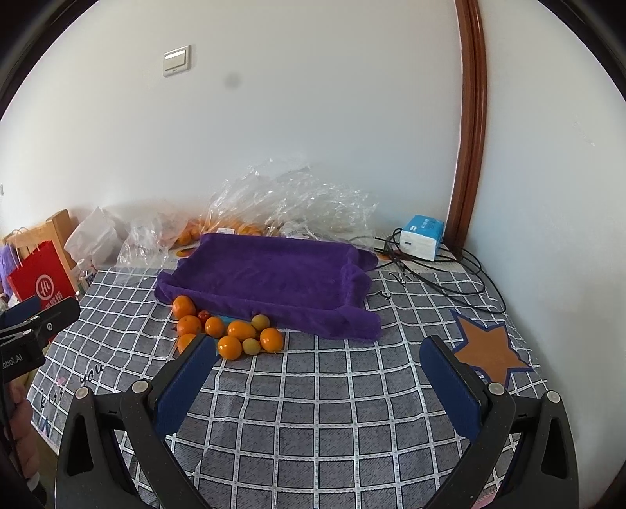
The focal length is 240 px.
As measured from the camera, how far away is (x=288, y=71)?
44.5 cm

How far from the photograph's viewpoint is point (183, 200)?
0.613m

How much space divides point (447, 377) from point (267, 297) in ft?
1.170

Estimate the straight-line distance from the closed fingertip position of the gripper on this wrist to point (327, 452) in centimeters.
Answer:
17.6

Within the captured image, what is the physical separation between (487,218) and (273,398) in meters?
0.627

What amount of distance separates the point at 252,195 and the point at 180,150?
0.874ft

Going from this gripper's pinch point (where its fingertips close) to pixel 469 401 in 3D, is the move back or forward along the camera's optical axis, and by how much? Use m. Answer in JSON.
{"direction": "back", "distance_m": 0.070}

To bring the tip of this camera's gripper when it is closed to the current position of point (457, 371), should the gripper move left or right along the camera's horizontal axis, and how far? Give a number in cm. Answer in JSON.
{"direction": "right", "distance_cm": 5.2}

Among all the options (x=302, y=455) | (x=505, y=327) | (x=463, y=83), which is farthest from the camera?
(x=463, y=83)

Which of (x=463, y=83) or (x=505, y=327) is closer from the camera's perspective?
(x=505, y=327)

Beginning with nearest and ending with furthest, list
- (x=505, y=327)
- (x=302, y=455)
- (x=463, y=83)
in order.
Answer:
(x=302, y=455), (x=505, y=327), (x=463, y=83)

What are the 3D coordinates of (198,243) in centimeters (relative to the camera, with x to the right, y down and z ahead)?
(-31.6, -6.2, 58.4)

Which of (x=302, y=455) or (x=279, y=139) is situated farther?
(x=279, y=139)

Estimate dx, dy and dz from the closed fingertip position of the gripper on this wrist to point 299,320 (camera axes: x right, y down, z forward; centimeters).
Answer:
(-2.8, 4.2, 21.4)

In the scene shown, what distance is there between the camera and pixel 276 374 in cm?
28.6

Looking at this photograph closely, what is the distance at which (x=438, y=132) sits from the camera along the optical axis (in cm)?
52.1

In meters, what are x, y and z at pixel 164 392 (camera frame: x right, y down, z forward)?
(-0.052, 0.042, 0.061)

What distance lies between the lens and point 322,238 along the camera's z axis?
537 mm

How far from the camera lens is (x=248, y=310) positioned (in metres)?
0.353

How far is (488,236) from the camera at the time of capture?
0.508 meters

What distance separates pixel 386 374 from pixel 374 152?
518 mm

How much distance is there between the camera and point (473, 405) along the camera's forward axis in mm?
57

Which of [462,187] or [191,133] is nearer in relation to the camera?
[191,133]

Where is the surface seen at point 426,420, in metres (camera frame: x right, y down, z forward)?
(0.125, 0.177, 0.215)

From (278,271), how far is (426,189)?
46.8 centimetres

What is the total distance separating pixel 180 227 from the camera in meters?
0.535

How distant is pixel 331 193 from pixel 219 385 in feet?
1.473
